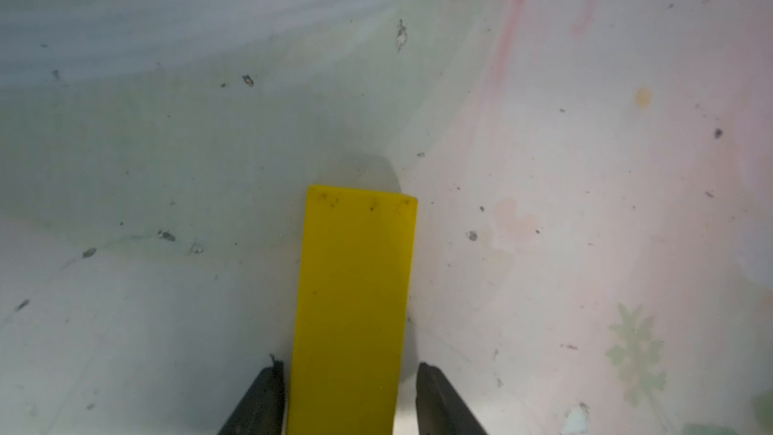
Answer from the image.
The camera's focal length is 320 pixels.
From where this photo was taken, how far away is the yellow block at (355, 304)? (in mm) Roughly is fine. approx. 81 millimeters
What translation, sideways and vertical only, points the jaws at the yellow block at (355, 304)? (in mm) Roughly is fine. 1 millimeter to the right, 27 millimeters up
